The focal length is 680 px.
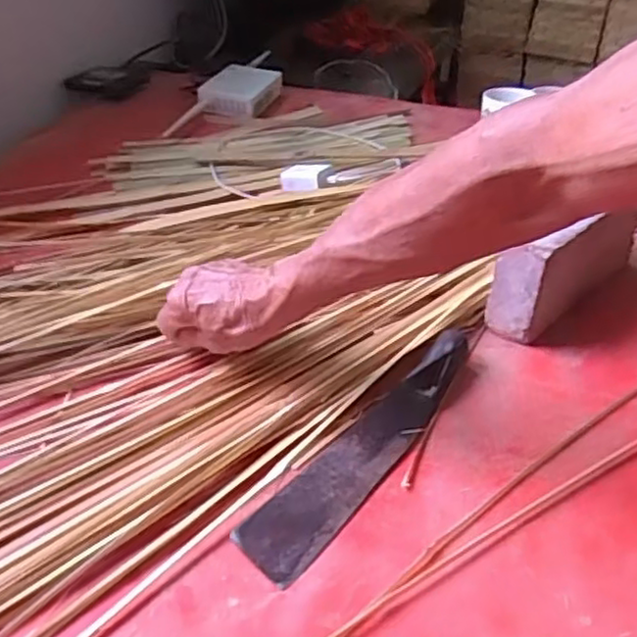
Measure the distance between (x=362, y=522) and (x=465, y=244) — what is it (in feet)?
0.733

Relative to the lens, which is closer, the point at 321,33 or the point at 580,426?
the point at 580,426

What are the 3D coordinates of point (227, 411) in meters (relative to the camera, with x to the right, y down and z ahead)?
(-0.074, 0.076, 0.573)

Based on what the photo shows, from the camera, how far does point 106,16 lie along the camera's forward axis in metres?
1.505

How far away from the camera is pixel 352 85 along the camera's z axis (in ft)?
4.547

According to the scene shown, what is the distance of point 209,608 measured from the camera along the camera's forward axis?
44.9 cm

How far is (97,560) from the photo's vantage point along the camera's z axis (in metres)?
0.470

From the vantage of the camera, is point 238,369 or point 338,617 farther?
point 238,369

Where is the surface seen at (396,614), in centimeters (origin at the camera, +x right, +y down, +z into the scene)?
(5.1, 19.1, 44.6)

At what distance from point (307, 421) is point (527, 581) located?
0.661 ft

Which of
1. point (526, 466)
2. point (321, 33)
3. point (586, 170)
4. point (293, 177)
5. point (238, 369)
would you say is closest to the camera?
point (586, 170)

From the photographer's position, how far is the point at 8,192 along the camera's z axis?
0.847 metres

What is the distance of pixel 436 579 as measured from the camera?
1.528ft

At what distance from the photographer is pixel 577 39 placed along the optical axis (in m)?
1.701

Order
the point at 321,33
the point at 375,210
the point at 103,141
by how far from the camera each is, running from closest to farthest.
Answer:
the point at 375,210 < the point at 103,141 < the point at 321,33

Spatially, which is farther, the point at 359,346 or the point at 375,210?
the point at 359,346

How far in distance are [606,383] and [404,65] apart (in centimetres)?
116.1

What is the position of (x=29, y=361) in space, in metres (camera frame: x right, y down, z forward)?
(-0.247, 0.036, 0.605)

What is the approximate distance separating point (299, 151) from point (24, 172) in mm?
359

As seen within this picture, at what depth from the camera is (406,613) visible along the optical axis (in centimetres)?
44.7

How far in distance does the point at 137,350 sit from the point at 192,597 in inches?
9.65

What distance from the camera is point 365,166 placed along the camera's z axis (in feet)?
3.003

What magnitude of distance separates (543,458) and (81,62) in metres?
1.433
